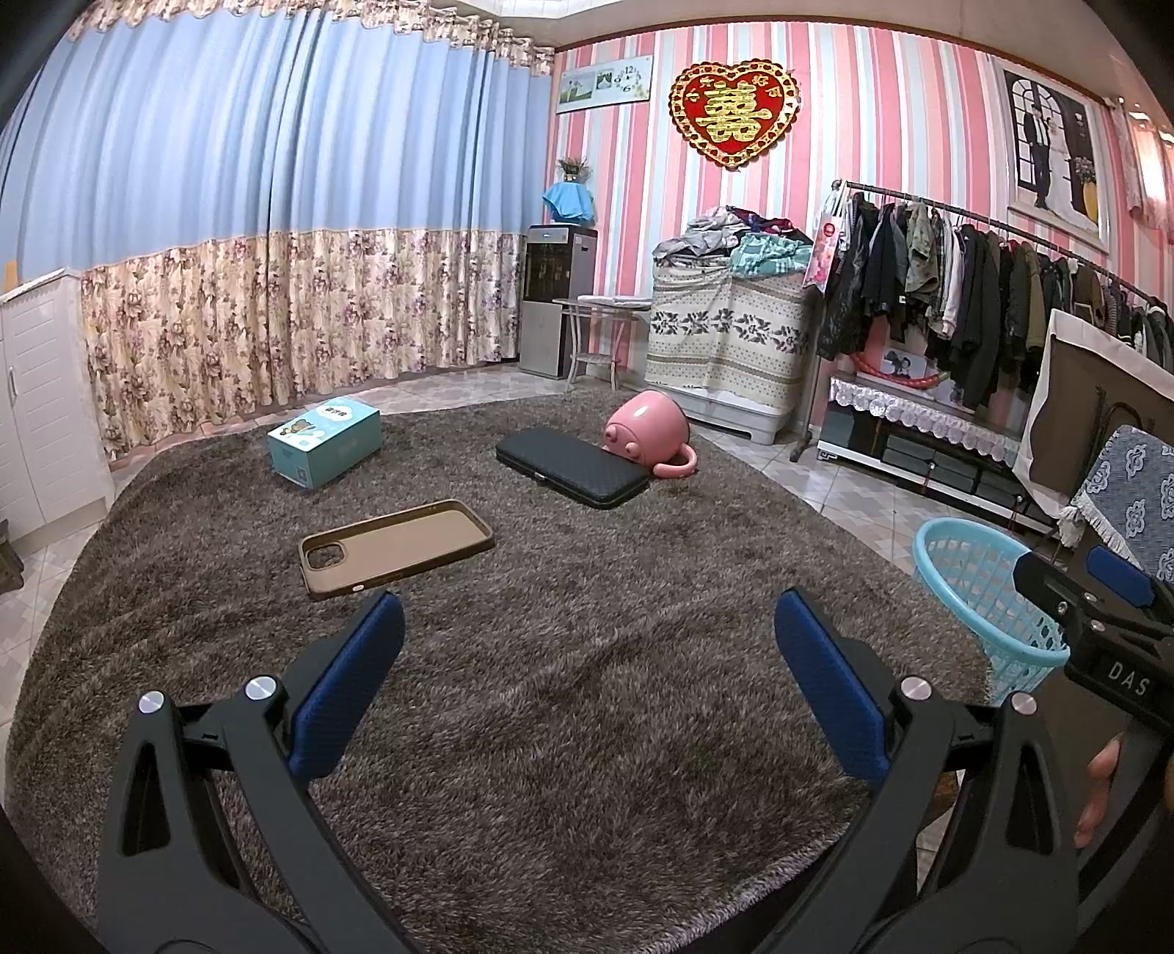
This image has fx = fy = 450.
Looking at this photo, is the brown shaggy table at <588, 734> or the black case at <573, 467> farther from where the picture was taken? Reply in plain English.
The black case is more distant.
The tan phone case at <397, 547> and the teal box at <325, 442>: distance? Roughly is fine. Reply in plain English.
It's about 6 inches.
Between the tipped pink mug and the teal box, which is nearer the lens? Reply in plain English.
The nearer one is the teal box.
For my lab report, what is the width of the tipped pink mug? Roughly is fine. Reply in plain English.
Close to 4 inches.
Give me the depth of the tan phone case at <397, 547>. Roughly is fine. Reply in plain English.
It's 13 inches away.
